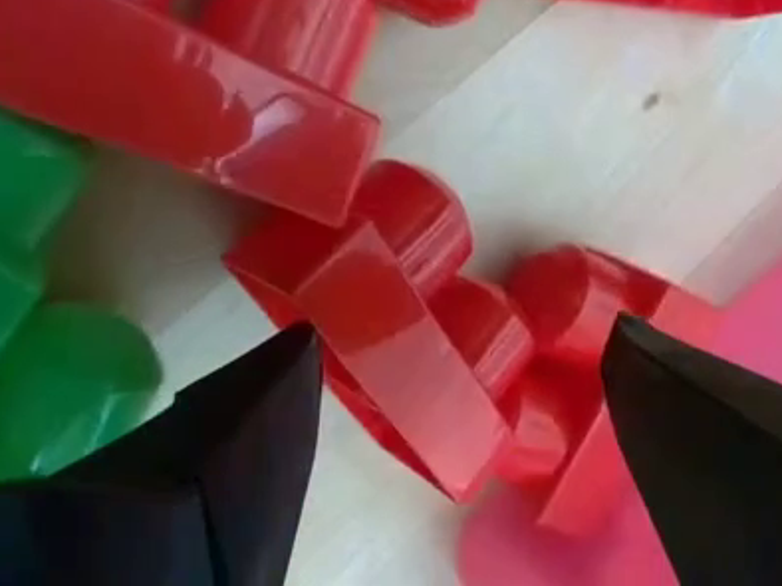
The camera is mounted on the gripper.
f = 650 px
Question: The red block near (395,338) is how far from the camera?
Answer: I'd say 112 mm.

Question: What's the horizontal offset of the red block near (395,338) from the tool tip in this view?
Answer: For the red block near (395,338): 10 mm left.

